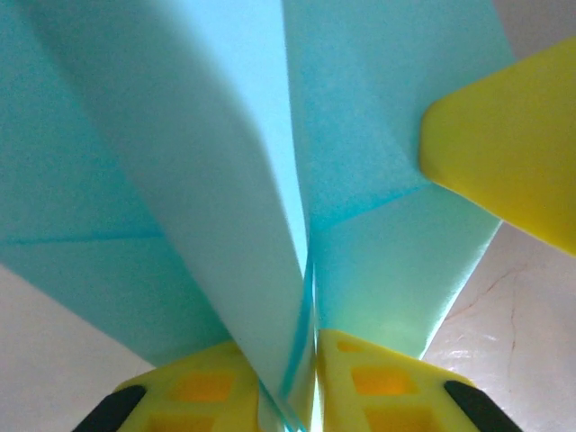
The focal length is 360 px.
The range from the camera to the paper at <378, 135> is 0.099 meters.
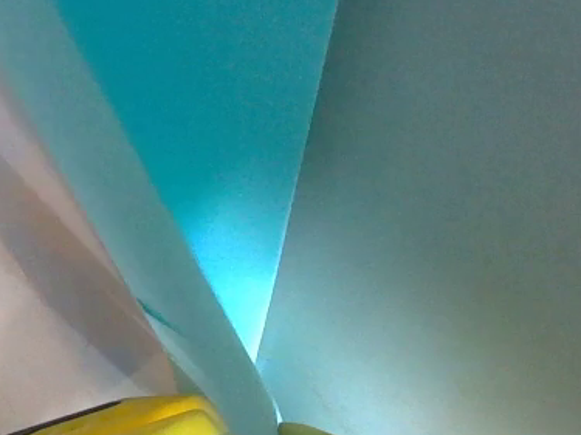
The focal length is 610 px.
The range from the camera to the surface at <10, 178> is 0.181 meters.
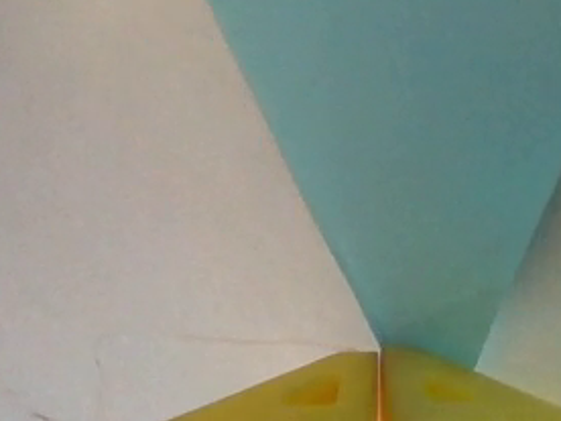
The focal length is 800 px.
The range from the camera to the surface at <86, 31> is 0.105 meters.
